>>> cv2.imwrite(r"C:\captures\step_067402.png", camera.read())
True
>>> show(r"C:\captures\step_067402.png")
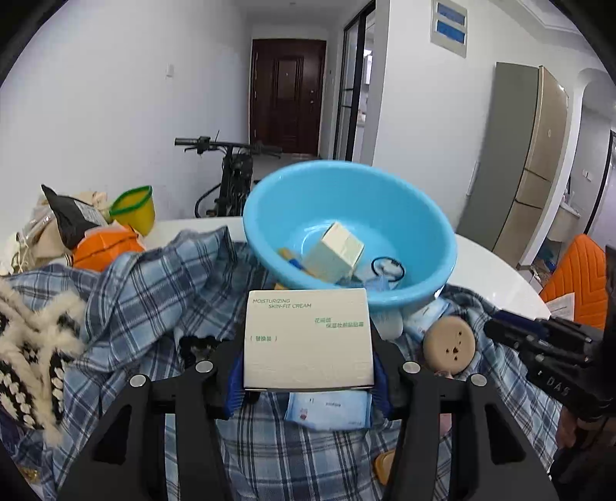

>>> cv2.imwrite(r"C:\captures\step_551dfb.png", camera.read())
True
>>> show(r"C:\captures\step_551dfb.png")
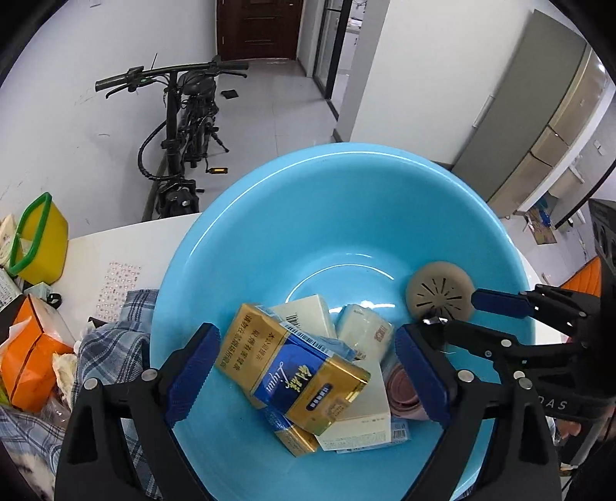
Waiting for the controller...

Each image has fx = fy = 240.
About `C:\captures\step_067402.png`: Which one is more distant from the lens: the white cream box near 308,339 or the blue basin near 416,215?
the blue basin
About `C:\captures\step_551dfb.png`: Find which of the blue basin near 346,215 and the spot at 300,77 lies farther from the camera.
the spot at 300,77
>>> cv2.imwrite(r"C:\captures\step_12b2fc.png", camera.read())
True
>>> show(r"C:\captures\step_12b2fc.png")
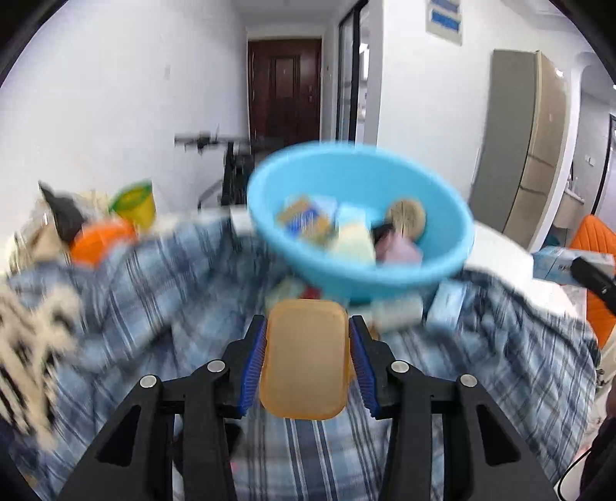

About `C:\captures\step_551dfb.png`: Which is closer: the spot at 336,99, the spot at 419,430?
the spot at 419,430
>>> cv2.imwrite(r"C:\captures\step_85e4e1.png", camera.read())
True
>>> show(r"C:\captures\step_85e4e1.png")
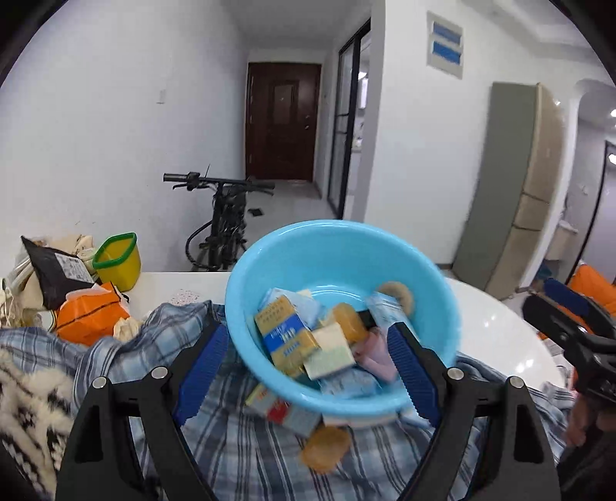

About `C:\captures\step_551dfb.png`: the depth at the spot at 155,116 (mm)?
around 1068 millimetres
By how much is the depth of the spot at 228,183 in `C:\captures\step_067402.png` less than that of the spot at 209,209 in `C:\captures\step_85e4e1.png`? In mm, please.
1055 millimetres
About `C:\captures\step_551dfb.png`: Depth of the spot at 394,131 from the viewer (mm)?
around 1362 millimetres
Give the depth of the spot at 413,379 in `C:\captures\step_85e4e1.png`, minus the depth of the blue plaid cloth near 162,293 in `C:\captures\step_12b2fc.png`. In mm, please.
-117 millimetres
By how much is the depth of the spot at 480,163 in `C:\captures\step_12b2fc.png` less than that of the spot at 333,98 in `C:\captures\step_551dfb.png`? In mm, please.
541 millimetres
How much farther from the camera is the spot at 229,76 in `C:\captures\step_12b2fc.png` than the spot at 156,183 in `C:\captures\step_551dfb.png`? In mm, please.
803 millimetres
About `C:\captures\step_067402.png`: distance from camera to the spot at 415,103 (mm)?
around 1230 millimetres
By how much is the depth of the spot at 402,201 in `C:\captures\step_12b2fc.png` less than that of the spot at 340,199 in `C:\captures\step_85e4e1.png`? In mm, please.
2311 millimetres
